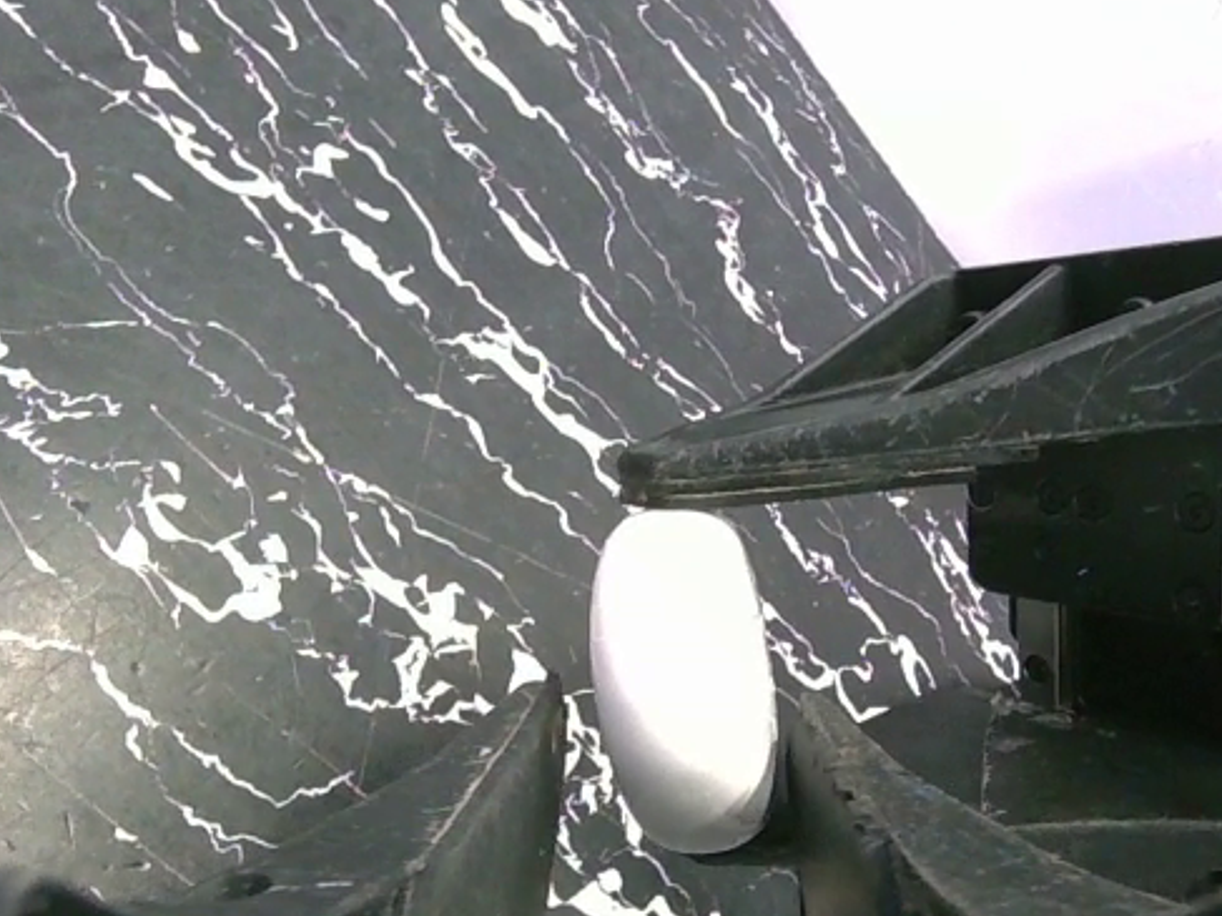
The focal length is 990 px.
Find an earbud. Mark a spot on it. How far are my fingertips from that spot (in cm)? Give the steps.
Where the fingertips would meet: at (669, 714), depth ≈ 14.9 cm
Earbud: at (686, 696), depth ≈ 11.9 cm
Ahead = object depth - fingertip depth = 11.9 - 14.9 = -3.0 cm
Right of the fingertips ≈ 0.2 cm
Down from the fingertips ≈ -0.6 cm
Distance = sqrt(ahead^2 + right^2 + down^2) = sqrt((-3.0)^2 + 0.2^2 + (-0.6)^2) = 3.1 cm
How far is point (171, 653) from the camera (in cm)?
22.8
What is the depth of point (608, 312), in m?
0.384
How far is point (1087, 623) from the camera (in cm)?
18.4
